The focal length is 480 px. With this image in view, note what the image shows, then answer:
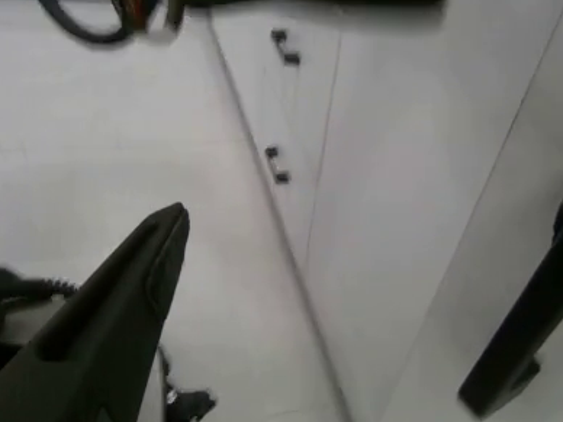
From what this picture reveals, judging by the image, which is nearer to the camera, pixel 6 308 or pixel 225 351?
pixel 6 308

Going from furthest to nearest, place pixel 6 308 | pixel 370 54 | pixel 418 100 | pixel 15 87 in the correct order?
pixel 15 87, pixel 6 308, pixel 370 54, pixel 418 100

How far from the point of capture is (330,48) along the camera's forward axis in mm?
591

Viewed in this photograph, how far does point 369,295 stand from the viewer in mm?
523

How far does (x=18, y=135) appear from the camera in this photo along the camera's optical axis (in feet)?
4.454

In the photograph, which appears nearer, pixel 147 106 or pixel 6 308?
pixel 6 308

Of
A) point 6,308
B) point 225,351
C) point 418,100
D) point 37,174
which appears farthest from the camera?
point 37,174

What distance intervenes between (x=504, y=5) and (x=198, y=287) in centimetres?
76.8

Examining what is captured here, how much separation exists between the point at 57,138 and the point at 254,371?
896mm

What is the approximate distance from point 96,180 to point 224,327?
534 mm

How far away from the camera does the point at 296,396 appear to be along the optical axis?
2.421ft

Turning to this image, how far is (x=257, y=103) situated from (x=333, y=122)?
498mm

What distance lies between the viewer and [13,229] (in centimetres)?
106.9

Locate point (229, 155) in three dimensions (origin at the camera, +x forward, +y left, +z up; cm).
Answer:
(121.0, 12.5, 13.6)

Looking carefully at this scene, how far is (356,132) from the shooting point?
0.525 meters

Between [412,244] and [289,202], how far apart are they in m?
0.487

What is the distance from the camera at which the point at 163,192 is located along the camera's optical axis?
3.703 feet

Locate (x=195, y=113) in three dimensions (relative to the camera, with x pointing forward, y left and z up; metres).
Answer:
(1.359, 0.234, 0.267)

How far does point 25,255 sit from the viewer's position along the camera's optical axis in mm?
1003

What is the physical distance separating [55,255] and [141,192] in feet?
0.755

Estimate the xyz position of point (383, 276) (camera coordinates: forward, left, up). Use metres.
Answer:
(0.479, -0.106, -0.068)

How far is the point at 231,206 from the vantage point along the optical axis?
1080mm
